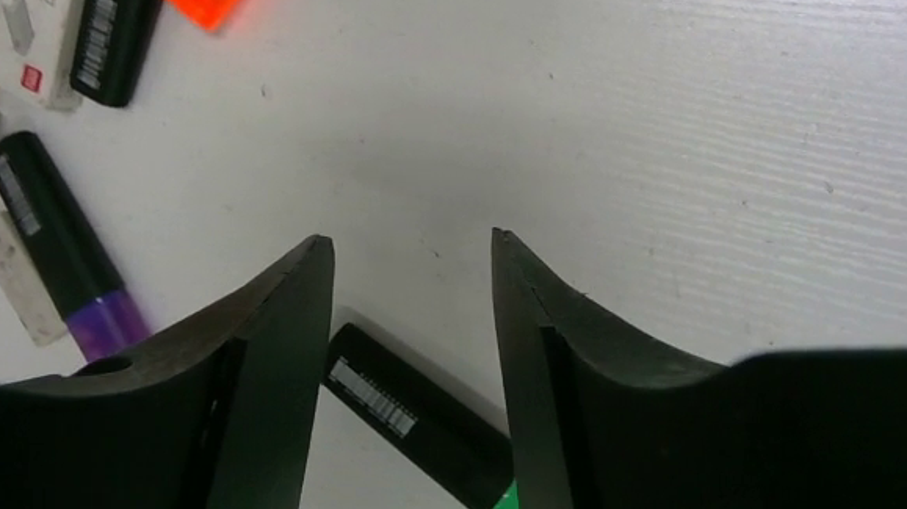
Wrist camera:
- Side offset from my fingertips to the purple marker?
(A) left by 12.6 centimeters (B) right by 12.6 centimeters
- (A) left by 12.6 centimeters
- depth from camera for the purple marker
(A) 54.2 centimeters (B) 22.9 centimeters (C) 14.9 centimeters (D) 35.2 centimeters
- (B) 22.9 centimeters
